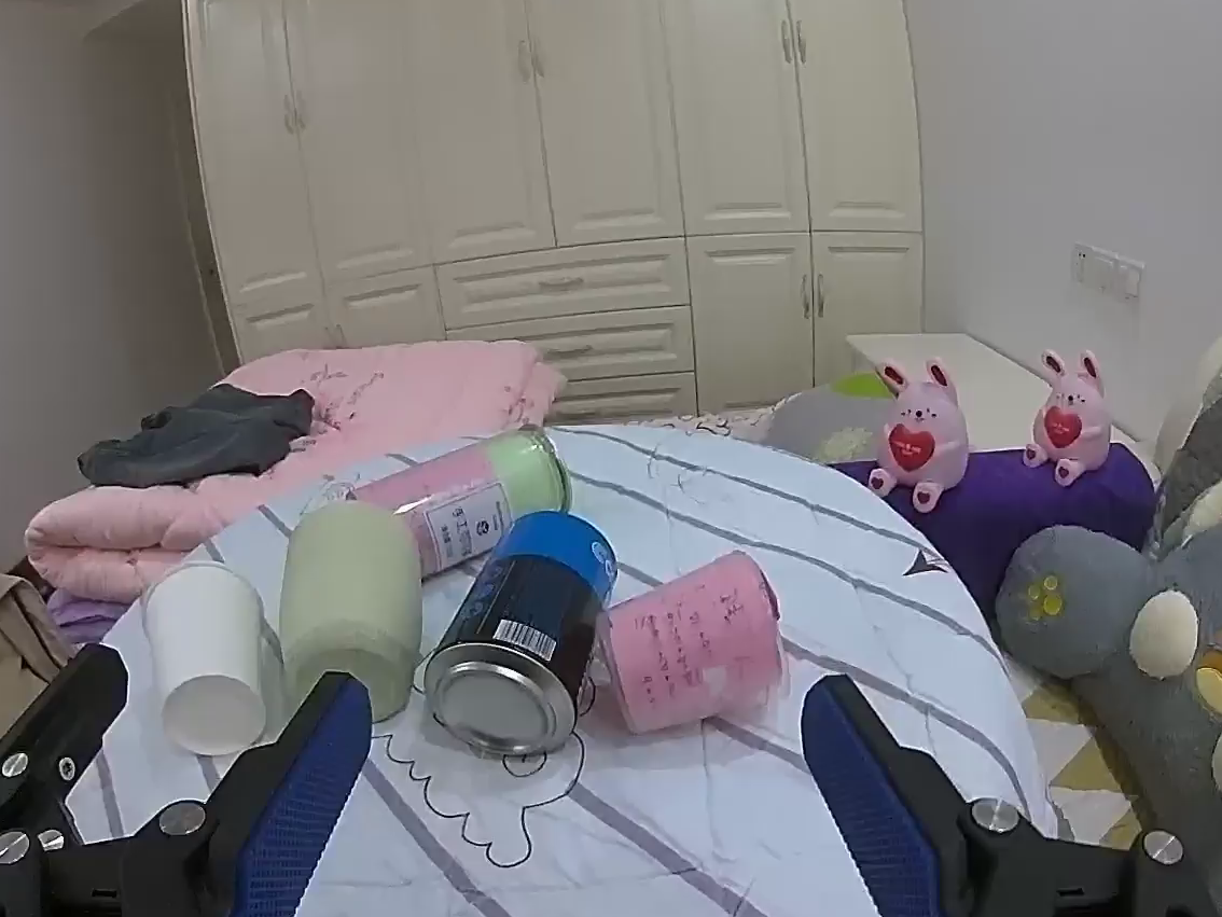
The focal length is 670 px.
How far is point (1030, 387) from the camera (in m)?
1.236
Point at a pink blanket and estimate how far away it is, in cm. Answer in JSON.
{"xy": [100, 542], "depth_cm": 97.5}
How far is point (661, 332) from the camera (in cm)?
204.0
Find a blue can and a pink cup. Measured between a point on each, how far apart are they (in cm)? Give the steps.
Blue can: at (508, 683), depth ≈ 24.5 cm
Pink cup: at (693, 649), depth ≈ 24.6 cm
Difference in the image plane ≈ 7.1 cm
Depth difference = 24.6 − 24.5 = 0.1 cm
Straight-line distance = √(difference in the image plane² + depth difference²) = √(7.1² + 0.1²) = 7.1 cm
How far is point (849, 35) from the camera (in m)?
1.524
